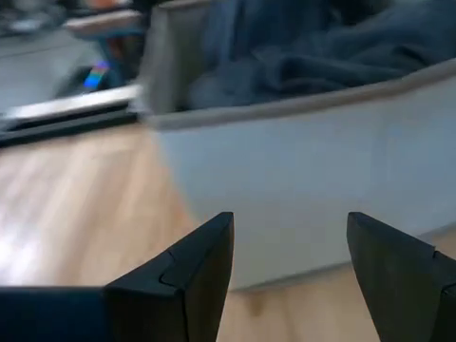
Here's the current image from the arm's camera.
What's the hand-relative offset to the dark garment at column 392, row 56? Answer in cm. -> 9.1 cm right, then 6.0 cm up, then 17.0 cm forward
